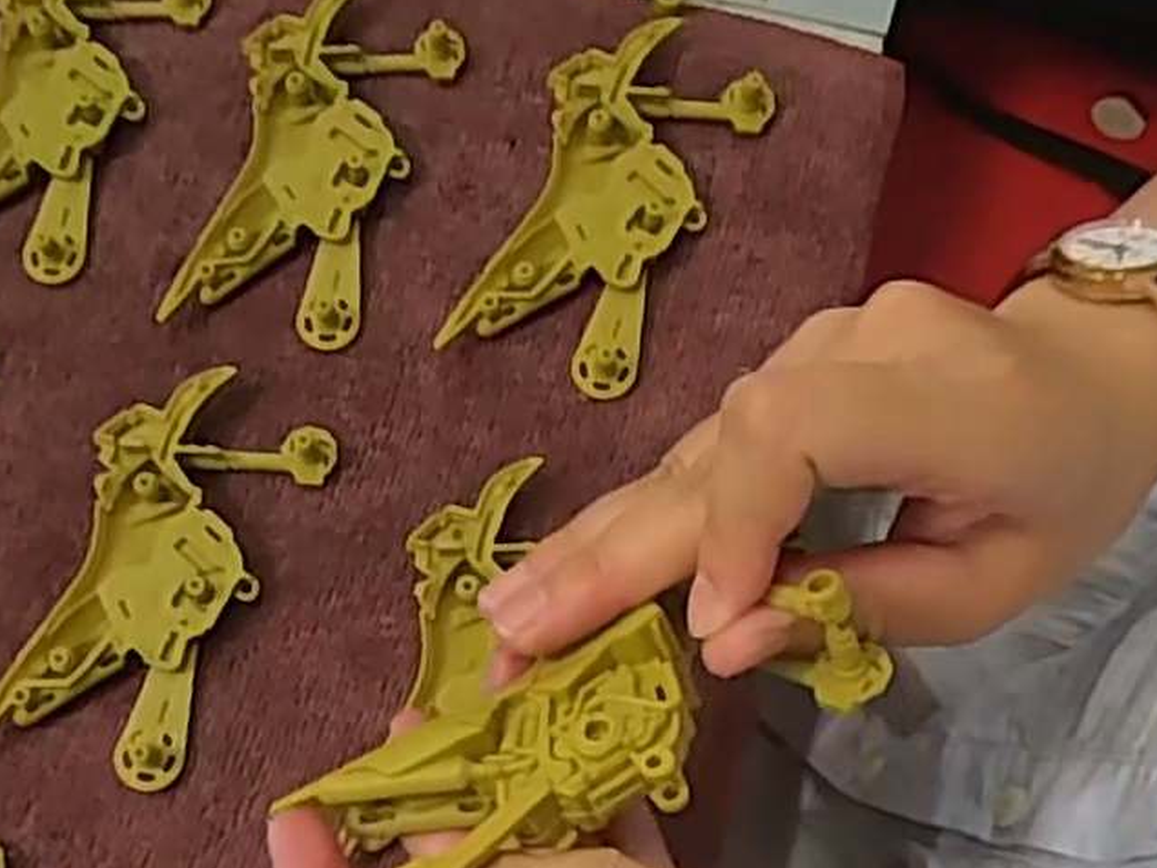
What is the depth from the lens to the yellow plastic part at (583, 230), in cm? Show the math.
Edge pixels: (660, 14), (489, 338)
Physical size across the view ≈ 9.6 cm
Apparent size = sqrt((660 - 489)^2 + (338 - 14)^2) = 366 px
Focal length ≈ 1270 px
Depth = focal length * physical size / apparent size = 1270 * 9.6 / 366 = 33.3 cm
